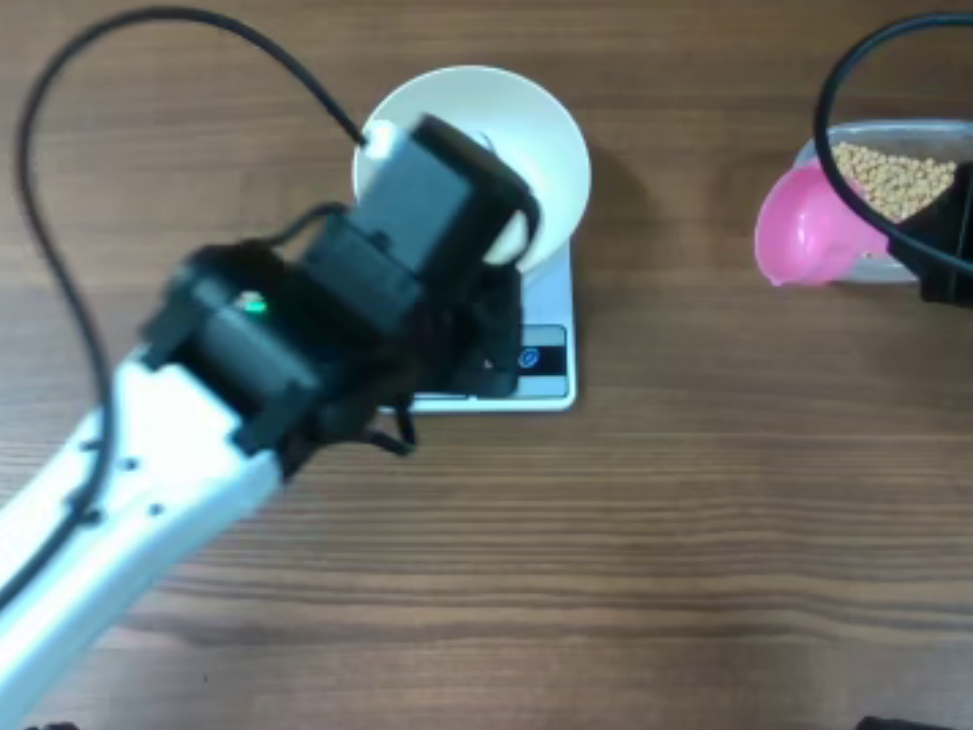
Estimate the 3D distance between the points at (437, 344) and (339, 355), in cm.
12.5
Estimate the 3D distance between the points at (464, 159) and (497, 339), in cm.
14.3
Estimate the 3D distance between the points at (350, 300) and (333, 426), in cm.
6.2
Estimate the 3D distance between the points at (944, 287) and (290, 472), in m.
0.323
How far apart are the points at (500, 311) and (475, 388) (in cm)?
4.0
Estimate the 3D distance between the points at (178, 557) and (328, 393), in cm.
8.2
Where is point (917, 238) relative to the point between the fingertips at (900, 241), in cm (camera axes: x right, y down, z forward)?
0.3, 0.0, -1.4
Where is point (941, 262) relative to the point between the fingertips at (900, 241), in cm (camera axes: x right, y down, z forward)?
-2.0, 2.0, -10.1
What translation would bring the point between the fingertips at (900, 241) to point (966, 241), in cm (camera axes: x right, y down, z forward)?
-1.2, 1.0, -10.8
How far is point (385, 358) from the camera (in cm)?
46.7
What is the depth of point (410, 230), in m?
0.487
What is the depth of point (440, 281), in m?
0.511
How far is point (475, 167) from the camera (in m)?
0.480
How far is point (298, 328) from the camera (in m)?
0.449
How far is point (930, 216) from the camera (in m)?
0.651
